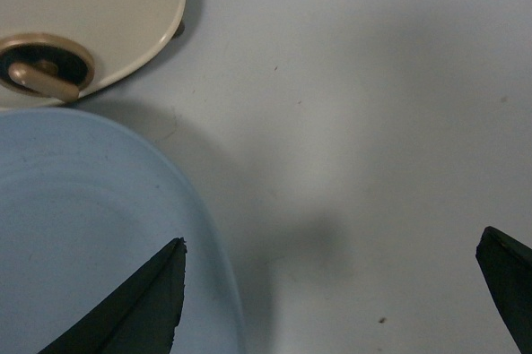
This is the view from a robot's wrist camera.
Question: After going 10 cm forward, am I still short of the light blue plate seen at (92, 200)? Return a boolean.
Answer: false

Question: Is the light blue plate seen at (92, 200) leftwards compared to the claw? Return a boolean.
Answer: true

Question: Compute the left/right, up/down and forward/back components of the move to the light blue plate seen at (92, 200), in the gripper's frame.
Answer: left: 11.0 cm, down: 4.1 cm, forward: 7.4 cm

